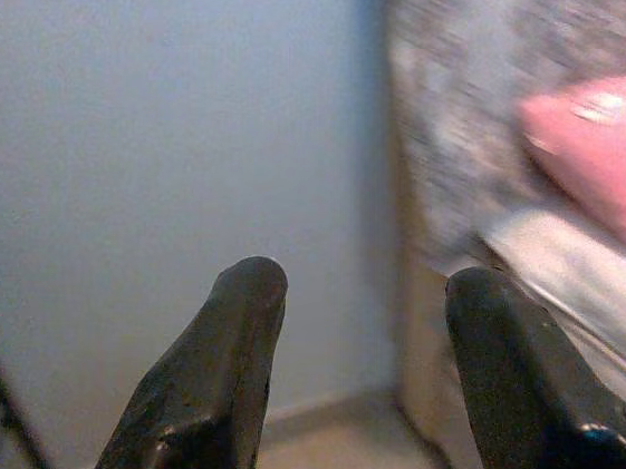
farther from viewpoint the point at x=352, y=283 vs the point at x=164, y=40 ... the point at x=352, y=283
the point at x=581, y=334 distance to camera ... 0.523 metres
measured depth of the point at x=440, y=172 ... 0.621 metres
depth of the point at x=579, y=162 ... 0.557 metres
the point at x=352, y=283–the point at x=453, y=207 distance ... 0.310 metres
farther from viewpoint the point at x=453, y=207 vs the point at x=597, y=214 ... the point at x=453, y=207
